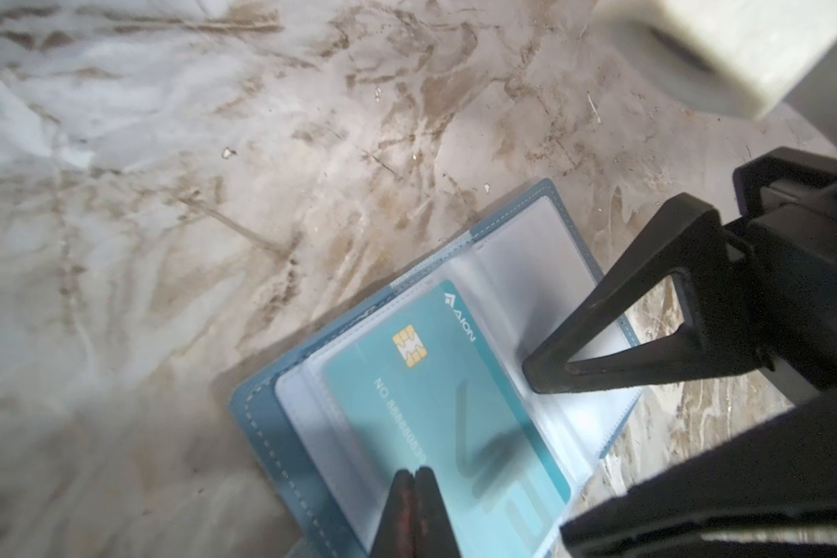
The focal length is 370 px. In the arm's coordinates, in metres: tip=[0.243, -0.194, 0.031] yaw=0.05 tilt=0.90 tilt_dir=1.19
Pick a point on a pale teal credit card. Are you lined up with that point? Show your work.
Pale teal credit card: pixel (421, 388)
Spot straight below the gripper: (380, 476)
Offset right in the image ≈ 0.009 m
Offset up in the image ≈ 0.025 m
Image right, in the arm's axes = (cos(yaw), sin(yaw)) = (cos(0.05), sin(0.05)) = (0.999, 0.050)
Image up, in the arm's axes = (-sin(yaw), cos(yaw)) = (-0.050, 0.999)
Move = offset right · image right + offset up · image up = 0.009 · (0.999, 0.050) + 0.025 · (-0.050, 0.999) = (0.008, 0.025) m
New position = tip + move = (0.243, -0.194) + (0.008, 0.025) = (0.251, -0.169) m
Distance to move = √(0.008² + 0.025²) = 0.026 m
Lined up (within 0.02 m)? 0.026 ≥ 0.02, so no
